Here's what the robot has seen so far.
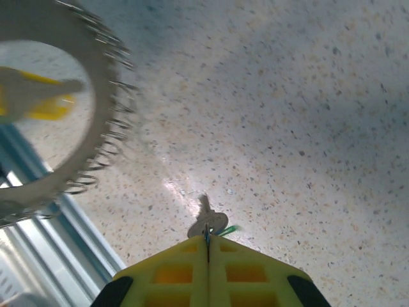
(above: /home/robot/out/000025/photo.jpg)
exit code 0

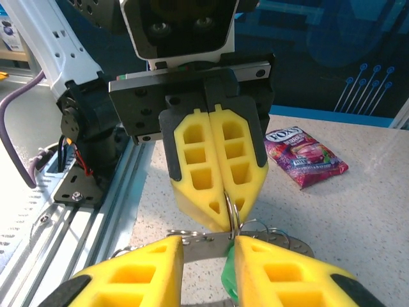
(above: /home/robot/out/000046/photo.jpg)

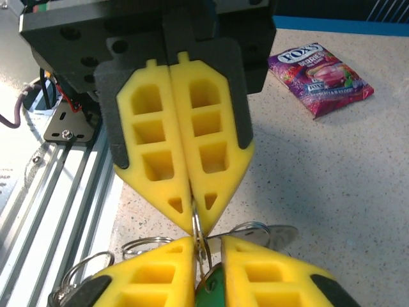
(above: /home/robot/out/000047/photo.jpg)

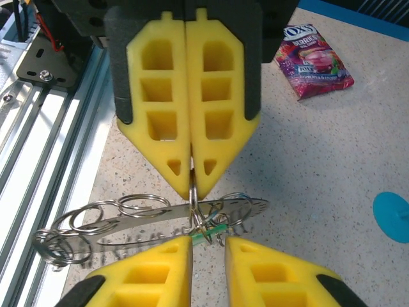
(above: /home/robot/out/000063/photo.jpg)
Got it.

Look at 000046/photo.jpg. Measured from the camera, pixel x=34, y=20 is 31 cm away.
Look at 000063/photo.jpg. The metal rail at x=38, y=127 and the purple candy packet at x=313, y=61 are 42 cm apart.
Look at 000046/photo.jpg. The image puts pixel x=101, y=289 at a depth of 6 cm.
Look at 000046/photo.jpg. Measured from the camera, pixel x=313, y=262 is 7 cm away.
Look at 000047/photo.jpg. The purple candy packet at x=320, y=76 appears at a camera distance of 41 cm.
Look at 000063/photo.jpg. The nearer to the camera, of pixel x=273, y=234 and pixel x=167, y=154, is pixel x=167, y=154.
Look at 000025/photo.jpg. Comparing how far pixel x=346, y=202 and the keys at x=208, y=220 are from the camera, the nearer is pixel x=346, y=202.
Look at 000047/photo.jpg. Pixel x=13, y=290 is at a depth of 25 cm.
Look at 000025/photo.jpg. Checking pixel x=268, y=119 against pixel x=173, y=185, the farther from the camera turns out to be pixel x=173, y=185.
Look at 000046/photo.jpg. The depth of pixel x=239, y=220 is 12 cm.
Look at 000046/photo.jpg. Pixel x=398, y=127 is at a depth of 72 cm.
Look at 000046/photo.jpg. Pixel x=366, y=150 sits 58 cm from the camera.
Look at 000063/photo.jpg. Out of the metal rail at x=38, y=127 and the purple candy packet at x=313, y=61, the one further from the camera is the purple candy packet.
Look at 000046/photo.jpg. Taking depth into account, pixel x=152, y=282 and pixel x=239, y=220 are 6 cm apart.
